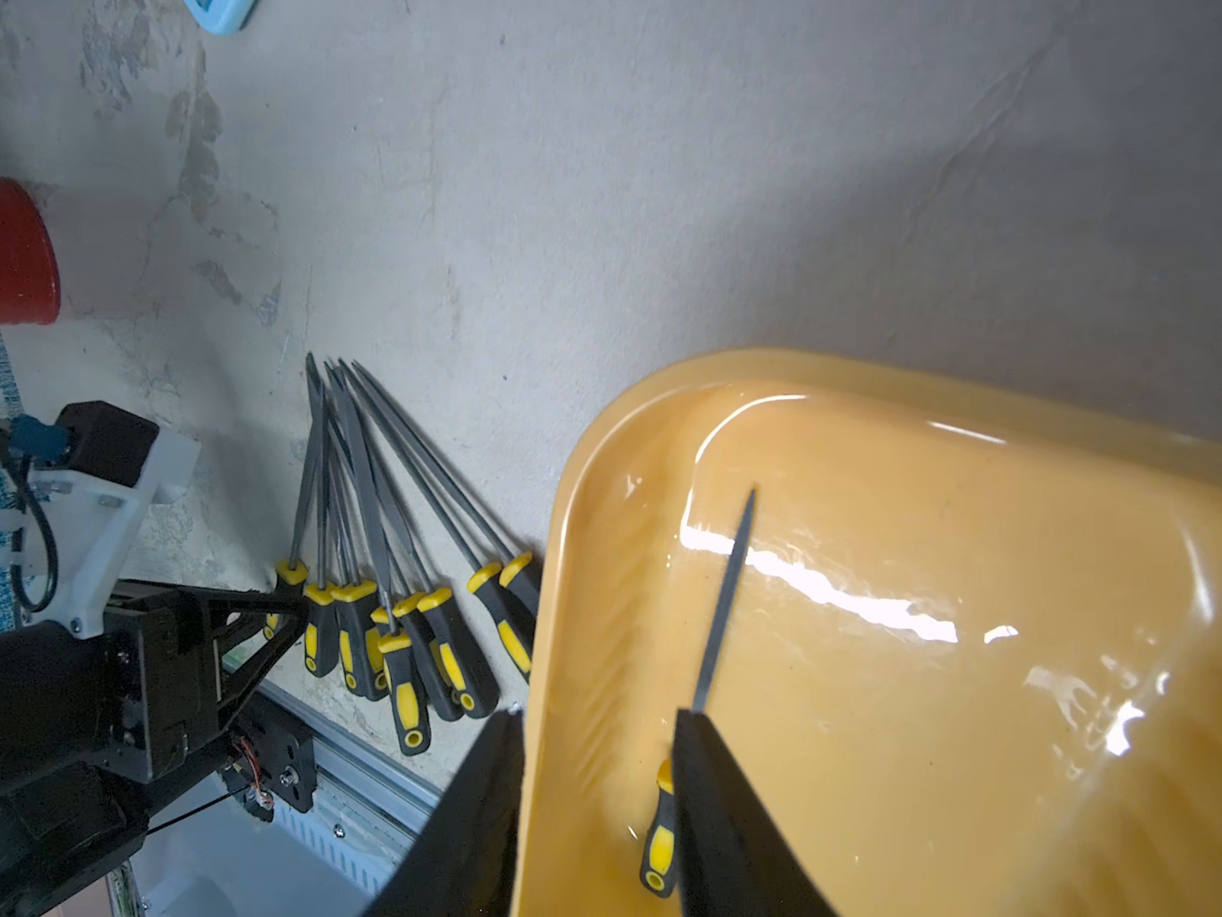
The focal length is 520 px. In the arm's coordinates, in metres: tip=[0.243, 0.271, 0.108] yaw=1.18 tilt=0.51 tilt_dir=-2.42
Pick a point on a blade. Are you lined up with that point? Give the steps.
Blade: pixel (745, 523)
Where the gripper would land: (724, 550)
Offset right in the image ≈ 0.007 m
Offset up in the image ≈ 0.012 m
Image right, in the arm's axes = (cos(yaw), sin(yaw)) = (cos(1.18), sin(1.18)) = (0.381, 0.925)
Image up, in the arm's axes = (-sin(yaw), cos(yaw)) = (-0.925, 0.381)
Move = offset right × image right + offset up × image up = 0.007 × (0.381, 0.925) + 0.012 × (-0.925, 0.381) = (-0.008, 0.011) m
Target = tip + move = (0.243, 0.271) + (-0.008, 0.011) = (0.235, 0.282) m
Length of the move = √((-0.008)² + 0.011²) = 0.014 m
Lined up (within 0.02 m)? 0.014 < 0.02, so yes
